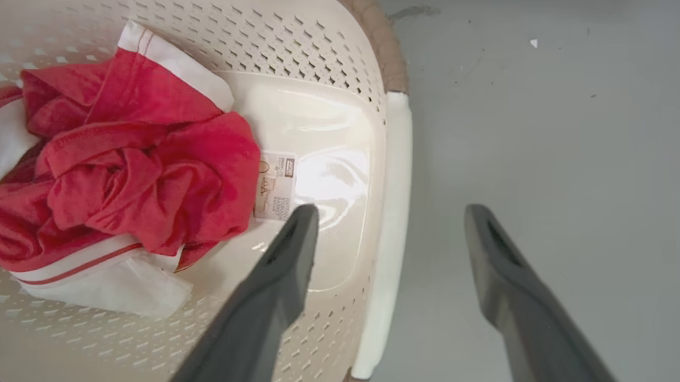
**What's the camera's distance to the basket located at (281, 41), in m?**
about 0.265 m

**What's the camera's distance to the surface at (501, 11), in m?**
about 0.282 m

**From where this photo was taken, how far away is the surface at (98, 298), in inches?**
about 11.4 in

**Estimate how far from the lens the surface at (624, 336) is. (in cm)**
about 26.8 cm

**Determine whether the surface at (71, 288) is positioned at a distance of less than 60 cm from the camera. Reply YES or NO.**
YES

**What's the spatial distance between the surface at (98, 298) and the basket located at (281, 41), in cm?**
about 23.0 cm

